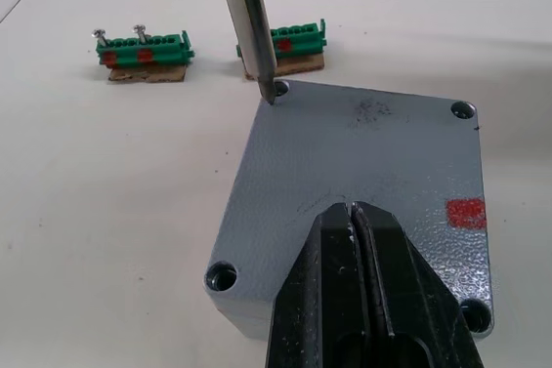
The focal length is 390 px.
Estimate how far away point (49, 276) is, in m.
0.150
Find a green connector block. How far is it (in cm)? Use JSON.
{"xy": [170, 49], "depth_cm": 20.2}
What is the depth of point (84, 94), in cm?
20.3
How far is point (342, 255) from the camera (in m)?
0.073
